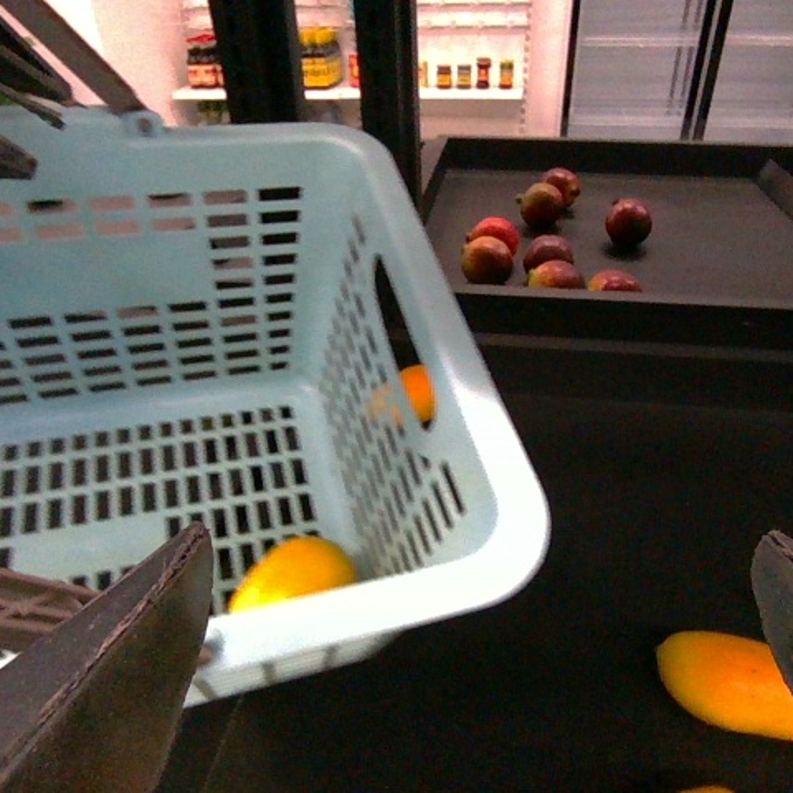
Using clock directions with 12 straight ahead, is the small bright-yellow oval fruit at (x=712, y=693) nearer 3 o'clock or 9 o'clock for someone in front of the camera facing it?
9 o'clock
In a mirrored, selfie-style preview of this shot, which way from the lemon at (x=304, y=565) is the small bright-yellow oval fruit at (x=712, y=693): right or left?
left
Where should a robot be, left or right of the basket at (x=147, y=351), to pull it away from the side edge of the picture it's nearest?
right
Viewing the camera frame correctly, on which side of the gripper is the lemon at (x=304, y=565), left or right?
left
